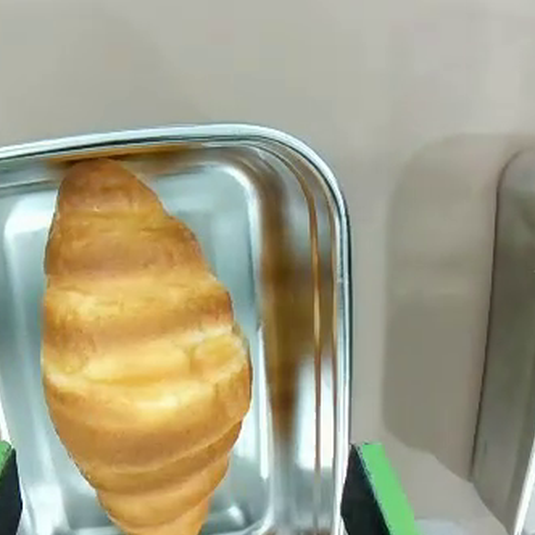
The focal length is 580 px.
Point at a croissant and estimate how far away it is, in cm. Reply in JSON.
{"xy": [145, 374], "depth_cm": 16.6}
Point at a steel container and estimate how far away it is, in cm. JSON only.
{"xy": [331, 310], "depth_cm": 16.7}
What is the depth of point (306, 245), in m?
0.176
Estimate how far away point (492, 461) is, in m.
0.226
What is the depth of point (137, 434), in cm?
16.7
